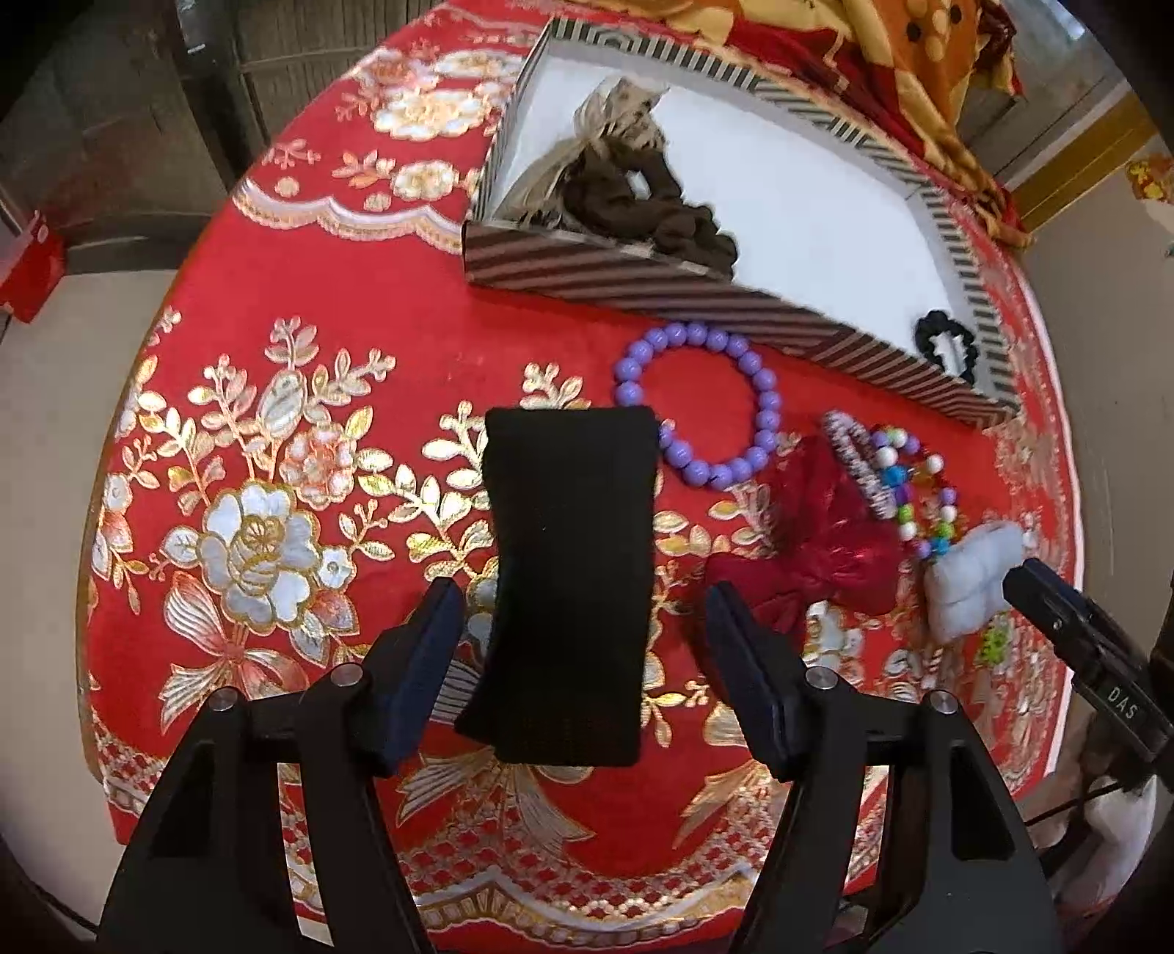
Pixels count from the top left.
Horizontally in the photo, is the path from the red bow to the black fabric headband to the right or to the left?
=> Left.
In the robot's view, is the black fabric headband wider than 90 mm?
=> No.
